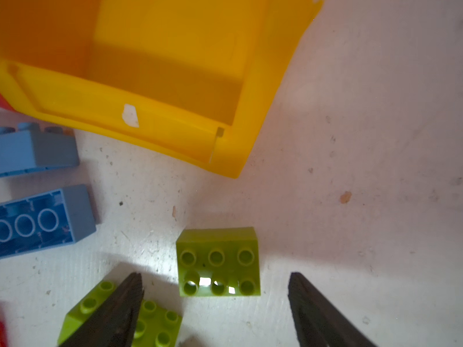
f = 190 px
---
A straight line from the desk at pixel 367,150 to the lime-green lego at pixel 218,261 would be 110 millimetres long.
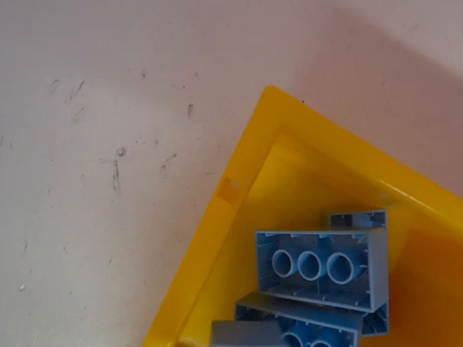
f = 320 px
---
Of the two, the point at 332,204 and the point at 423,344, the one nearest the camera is the point at 423,344.
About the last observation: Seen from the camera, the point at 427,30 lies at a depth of 180 millimetres.
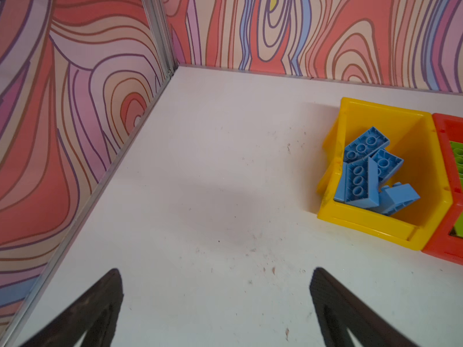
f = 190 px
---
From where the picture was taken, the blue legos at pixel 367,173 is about 286 millimetres away.
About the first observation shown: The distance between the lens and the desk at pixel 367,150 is 128 millimetres.
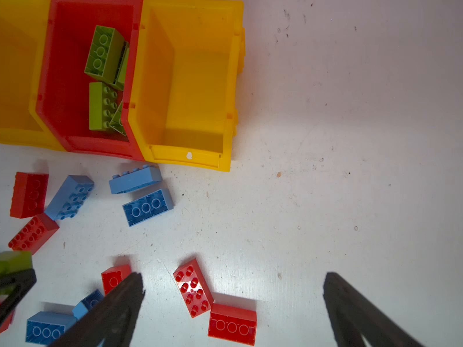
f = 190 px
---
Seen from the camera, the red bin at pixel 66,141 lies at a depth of 267 millimetres.
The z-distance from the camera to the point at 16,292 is 177 millimetres.
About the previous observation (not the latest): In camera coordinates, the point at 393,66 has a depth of 456 millimetres.
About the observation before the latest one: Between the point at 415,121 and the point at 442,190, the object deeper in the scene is the point at 415,121.
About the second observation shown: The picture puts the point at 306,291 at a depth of 145 millimetres.
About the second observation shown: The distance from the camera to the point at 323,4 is 183 millimetres.
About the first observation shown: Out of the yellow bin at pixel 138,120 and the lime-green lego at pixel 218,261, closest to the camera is the yellow bin.
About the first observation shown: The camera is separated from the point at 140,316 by 121 millimetres.
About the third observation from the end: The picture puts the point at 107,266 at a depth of 190 millimetres.
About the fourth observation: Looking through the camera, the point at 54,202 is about 284 millimetres away.
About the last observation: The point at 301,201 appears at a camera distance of 282 millimetres.
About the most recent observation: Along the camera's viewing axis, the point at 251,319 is 265 millimetres out.
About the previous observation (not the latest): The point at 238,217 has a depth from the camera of 308 millimetres.
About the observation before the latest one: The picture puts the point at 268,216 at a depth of 308 millimetres.
